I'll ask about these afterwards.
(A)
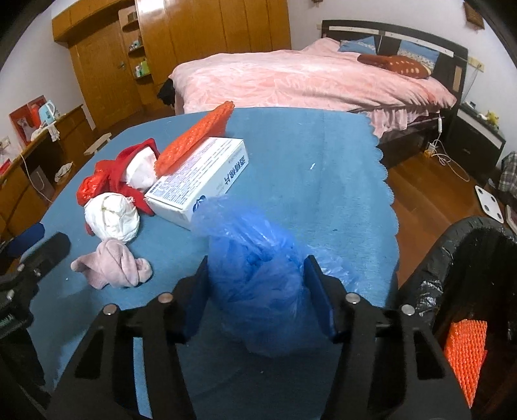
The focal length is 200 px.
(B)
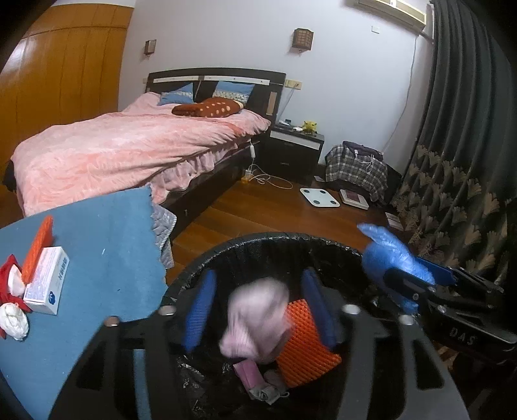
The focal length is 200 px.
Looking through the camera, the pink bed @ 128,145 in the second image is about 60.8 cm away.
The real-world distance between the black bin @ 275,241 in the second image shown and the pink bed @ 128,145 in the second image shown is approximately 68.6 cm.
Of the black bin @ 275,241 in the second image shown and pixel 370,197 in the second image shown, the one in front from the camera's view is the black bin @ 275,241 in the second image shown.
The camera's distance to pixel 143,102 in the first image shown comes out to 230.7 cm.
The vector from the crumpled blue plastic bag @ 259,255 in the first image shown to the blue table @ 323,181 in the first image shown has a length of 11.6 cm.
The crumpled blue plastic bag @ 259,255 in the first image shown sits 10.4 cm from the camera.
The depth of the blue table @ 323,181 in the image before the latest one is 18.6 cm.
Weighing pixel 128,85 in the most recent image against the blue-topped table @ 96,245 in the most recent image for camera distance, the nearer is the blue-topped table @ 96,245 in the most recent image.
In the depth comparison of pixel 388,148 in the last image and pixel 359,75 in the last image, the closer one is pixel 359,75 in the last image.
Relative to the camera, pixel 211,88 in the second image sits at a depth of 175.1 cm.
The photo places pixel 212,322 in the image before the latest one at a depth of 11.0 cm.
